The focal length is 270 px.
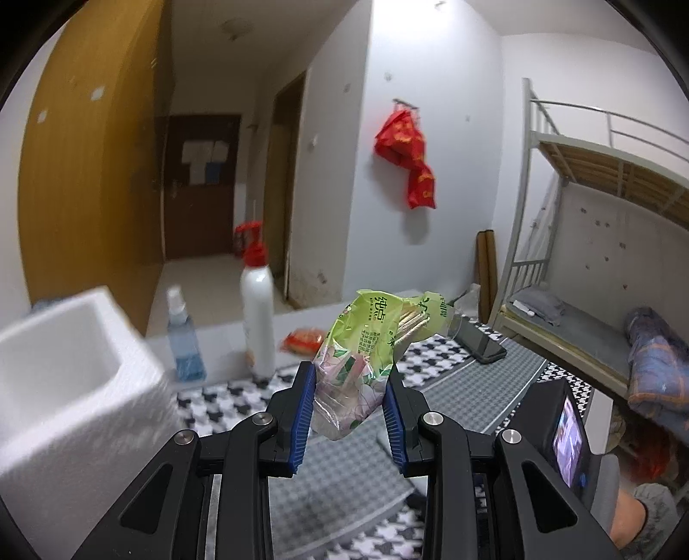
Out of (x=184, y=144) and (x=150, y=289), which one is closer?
(x=150, y=289)

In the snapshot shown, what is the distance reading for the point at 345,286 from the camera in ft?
5.007

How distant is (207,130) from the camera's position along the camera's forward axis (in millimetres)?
2681

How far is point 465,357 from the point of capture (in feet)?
1.392

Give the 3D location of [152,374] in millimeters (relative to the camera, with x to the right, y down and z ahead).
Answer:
(-91, 35, 96)

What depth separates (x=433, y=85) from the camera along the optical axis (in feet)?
4.161

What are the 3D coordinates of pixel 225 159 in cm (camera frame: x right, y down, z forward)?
(-166.2, -193.0, 300.4)

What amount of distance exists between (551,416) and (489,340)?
1.327 ft

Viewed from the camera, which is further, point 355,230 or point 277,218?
point 277,218

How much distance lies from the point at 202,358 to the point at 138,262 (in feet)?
6.047

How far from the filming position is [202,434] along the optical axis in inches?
9.11

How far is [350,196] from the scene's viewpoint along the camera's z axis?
1.345 m

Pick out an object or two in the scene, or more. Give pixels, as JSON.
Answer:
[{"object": "foam box", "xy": [65, 379]}]

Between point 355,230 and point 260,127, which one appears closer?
point 355,230

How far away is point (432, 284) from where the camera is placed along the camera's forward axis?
6.462 feet

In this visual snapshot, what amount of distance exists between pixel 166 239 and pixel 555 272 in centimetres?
446.5

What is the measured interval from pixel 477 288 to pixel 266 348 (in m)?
2.210

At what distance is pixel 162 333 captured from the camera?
1.608 meters
